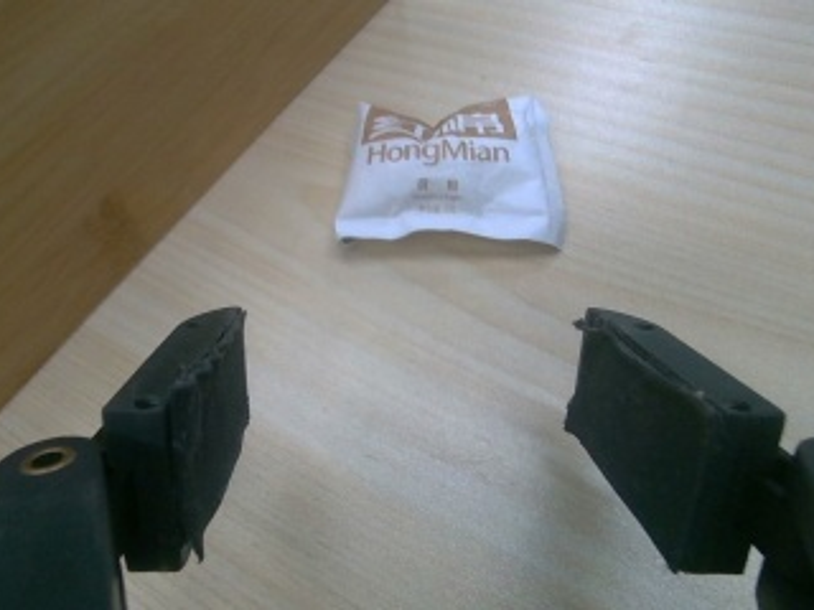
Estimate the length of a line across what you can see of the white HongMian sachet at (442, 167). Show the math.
Physical size ≈ 5.4 cm
Edges: (351, 164), (554, 172)
Size in the image = √((554 − 351)² + (172 − 164)²) = 203 px
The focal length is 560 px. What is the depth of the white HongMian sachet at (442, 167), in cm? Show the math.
Distance = focal length × physical size ÷ size in the image = 560 × 5.4 ÷ 203 = 14.9 cm
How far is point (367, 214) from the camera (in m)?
0.145
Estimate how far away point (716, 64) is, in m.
0.170
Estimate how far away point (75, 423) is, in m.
0.133
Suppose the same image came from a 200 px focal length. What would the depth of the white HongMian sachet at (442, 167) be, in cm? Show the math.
Distance = focal length × physical size ÷ size in the image = 200 × 5.4 ÷ 203 = 5.3 cm
